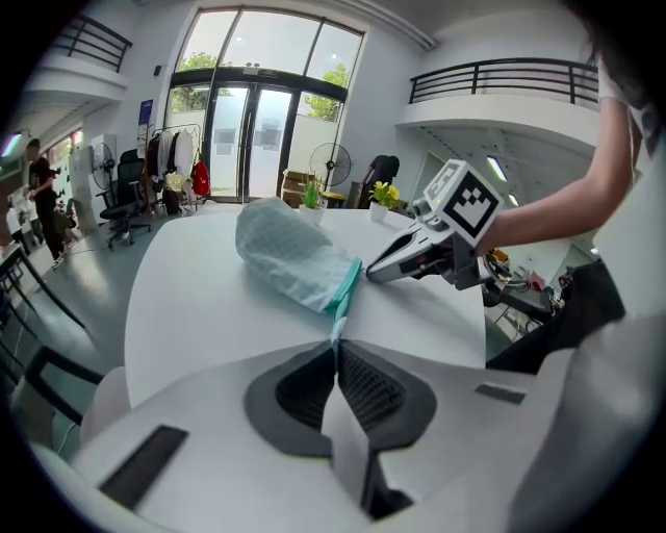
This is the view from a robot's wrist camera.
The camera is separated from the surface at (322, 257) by 9 in.
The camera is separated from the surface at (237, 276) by 7 in.
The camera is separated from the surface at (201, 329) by 5 in.
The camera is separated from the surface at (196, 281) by 6 in.
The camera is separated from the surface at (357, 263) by 9 in.
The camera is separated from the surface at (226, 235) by 11 in.
